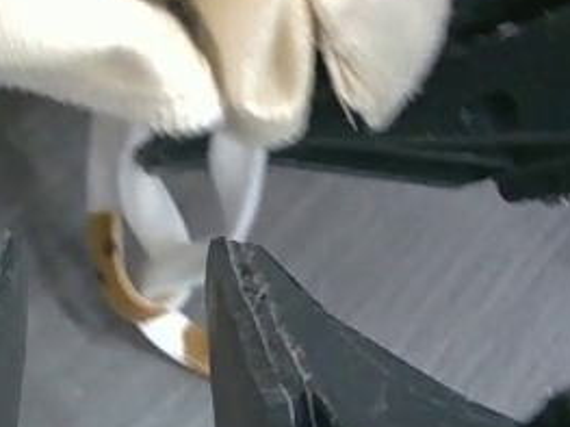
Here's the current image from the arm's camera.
the spot at x=271, y=393 camera distance (metres)	0.09
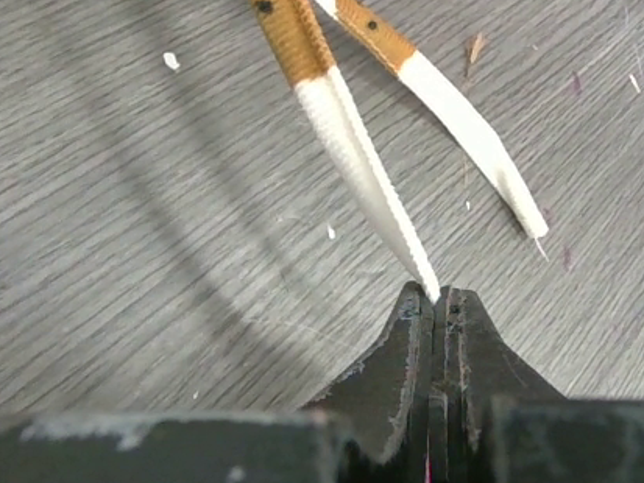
the spot at x=92, y=356 camera distance (metres)	0.16
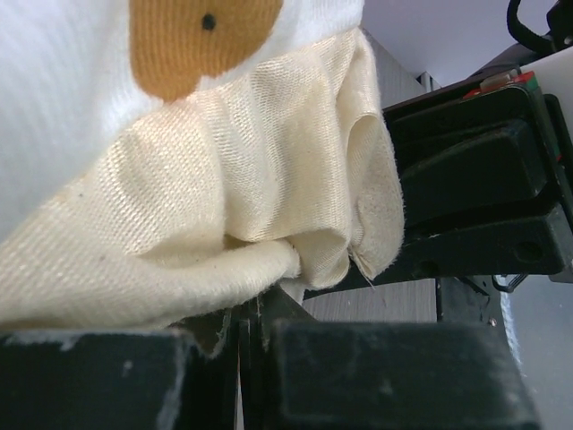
the spot at x=408, y=219 camera distance (metres)	0.14
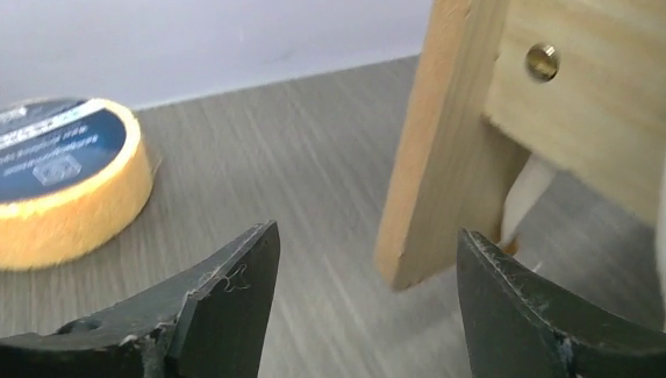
the spot at x=90, y=144 camera distance (metres)	0.29
